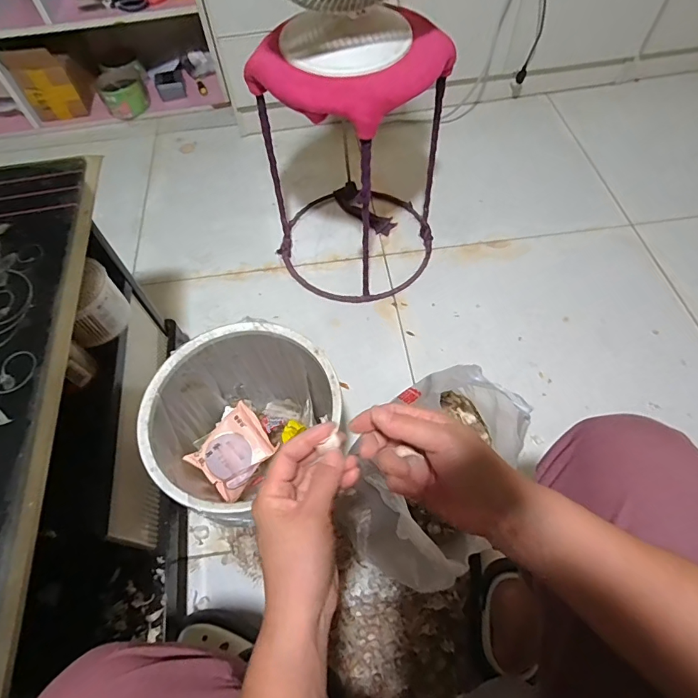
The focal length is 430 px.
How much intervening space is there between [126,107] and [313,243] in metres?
0.914

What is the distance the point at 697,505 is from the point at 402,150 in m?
1.290

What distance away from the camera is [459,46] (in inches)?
55.36

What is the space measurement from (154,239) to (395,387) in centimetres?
74.2

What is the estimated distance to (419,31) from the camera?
0.712m

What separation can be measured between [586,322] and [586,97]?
1.131 meters

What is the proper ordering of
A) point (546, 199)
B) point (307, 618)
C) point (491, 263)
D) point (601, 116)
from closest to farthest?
1. point (307, 618)
2. point (491, 263)
3. point (546, 199)
4. point (601, 116)

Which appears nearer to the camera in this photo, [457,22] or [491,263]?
[491,263]

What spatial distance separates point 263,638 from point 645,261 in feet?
4.074

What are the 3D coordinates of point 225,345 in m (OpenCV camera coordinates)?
(-0.184, -0.006, 0.642)

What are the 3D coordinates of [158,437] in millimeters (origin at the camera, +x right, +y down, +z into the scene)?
(-253, 117, 572)

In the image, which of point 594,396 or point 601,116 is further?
point 601,116

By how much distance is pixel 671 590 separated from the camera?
0.271 meters

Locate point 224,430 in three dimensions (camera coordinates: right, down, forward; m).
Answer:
(-0.177, 0.116, 0.616)

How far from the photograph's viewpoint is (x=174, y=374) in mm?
606

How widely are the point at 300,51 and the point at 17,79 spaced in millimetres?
1229

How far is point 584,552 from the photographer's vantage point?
28.0 centimetres

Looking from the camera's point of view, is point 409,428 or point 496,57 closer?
point 409,428

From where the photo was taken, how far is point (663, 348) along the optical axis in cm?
98.5

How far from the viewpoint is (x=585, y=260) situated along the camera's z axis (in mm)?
1066

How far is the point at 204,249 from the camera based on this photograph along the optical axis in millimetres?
1102

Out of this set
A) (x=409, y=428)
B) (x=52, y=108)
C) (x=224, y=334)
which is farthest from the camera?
(x=52, y=108)

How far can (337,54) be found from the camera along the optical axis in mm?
660
